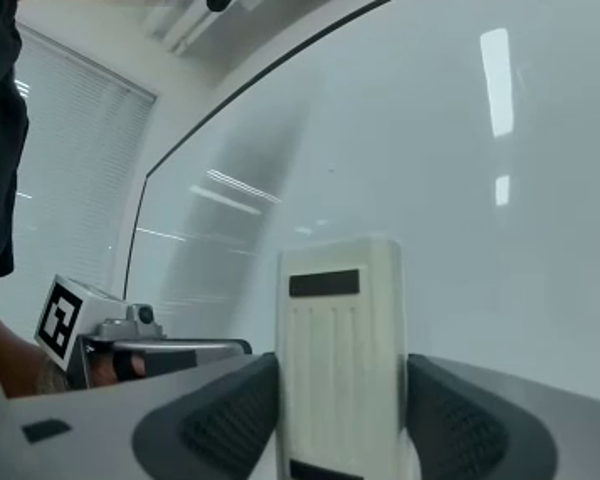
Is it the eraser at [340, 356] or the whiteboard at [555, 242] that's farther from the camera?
The whiteboard
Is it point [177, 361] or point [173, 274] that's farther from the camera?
Point [173, 274]
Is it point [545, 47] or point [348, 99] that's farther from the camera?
Point [348, 99]
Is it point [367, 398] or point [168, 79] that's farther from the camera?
Point [168, 79]
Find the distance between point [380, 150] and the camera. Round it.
25 centimetres
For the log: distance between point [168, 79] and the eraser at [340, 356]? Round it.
180 centimetres
